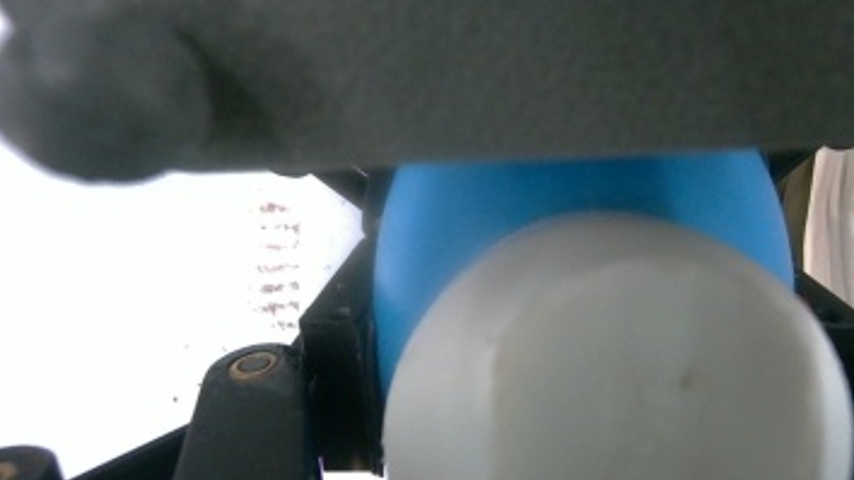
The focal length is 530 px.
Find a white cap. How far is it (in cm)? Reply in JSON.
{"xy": [616, 375], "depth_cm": 5.3}
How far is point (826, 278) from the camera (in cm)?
34.6
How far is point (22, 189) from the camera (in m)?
0.291
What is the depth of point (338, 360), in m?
0.073
